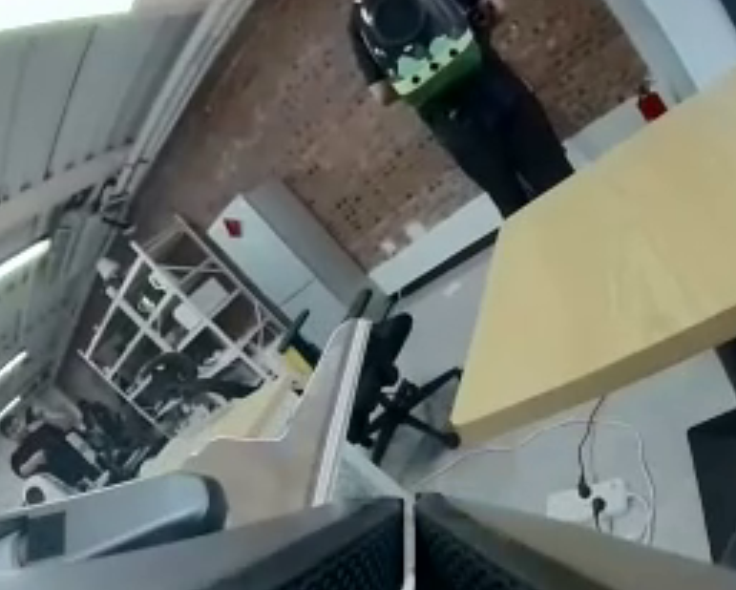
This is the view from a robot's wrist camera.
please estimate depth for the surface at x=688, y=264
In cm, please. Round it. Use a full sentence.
The surface at x=688, y=264 has a depth from the camera of 36 centimetres.
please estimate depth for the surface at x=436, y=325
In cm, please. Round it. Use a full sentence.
The surface at x=436, y=325 has a depth from the camera of 271 centimetres.
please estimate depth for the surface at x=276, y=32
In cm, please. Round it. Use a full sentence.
The surface at x=276, y=32 has a depth from the camera of 288 centimetres.
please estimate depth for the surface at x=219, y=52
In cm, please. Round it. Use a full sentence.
The surface at x=219, y=52 has a depth from the camera of 309 centimetres.
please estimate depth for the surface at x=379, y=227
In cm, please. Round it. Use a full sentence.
The surface at x=379, y=227 has a depth from the camera of 348 centimetres.
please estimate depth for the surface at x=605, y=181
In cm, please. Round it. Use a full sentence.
The surface at x=605, y=181 has a depth from the camera of 67 centimetres.
